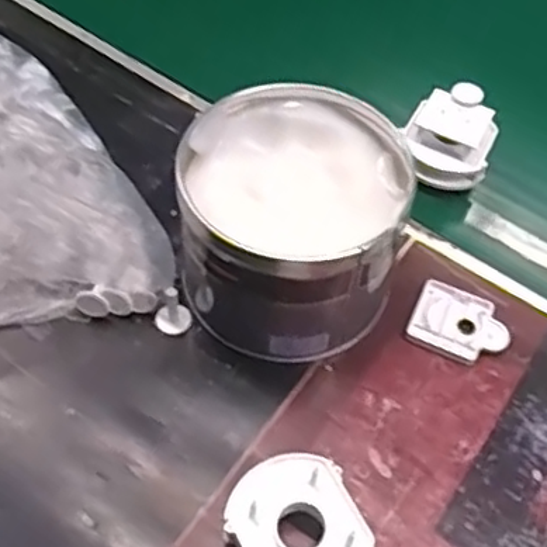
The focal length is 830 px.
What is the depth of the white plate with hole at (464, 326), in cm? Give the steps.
Endpoints: (414, 305), (509, 345)
Real size ≈ 6.2 cm
Size in pixels = √((509 - 414)² + (345 - 305)²) = 103 px
Depth = focal length × real size / size in pixels = 830 × 6.2 / 103 = 50.0 cm
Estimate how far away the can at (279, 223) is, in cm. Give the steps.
Endpoints: (290, 81), (290, 364)
Real size ≈ 16.6 cm
Size in pixels = 364 - 81 = 283 px
Depth = focal length × real size / size in pixels = 830 × 16.6 / 283 = 48.7 cm
